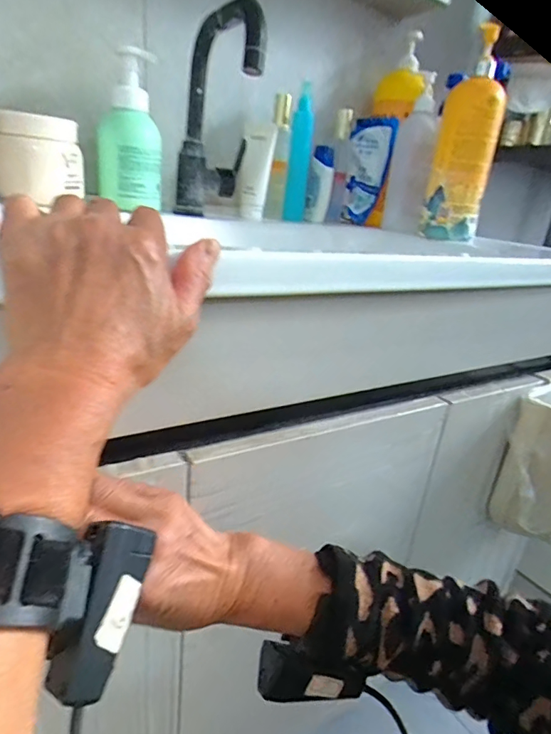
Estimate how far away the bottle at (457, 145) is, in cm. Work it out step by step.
Edges: (493, 21), (442, 239)
True span ≈ 32.7 cm
Span in pixels = √((493 - 442)² + (239 - 21)²) = 224 px
Focal length ≈ 450 px
Depth = focal length · true span / span in pixels = 450 · 32.7 / 224 = 65.7 cm
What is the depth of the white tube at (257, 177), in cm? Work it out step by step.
Edges: (263, 124), (247, 219)
True span ≈ 15.5 cm
Span in pixels = √((263 - 247)² + (219 - 124)²) = 96 px
Depth = focal length · true span / span in pixels = 450 · 15.5 / 96 = 72.7 cm
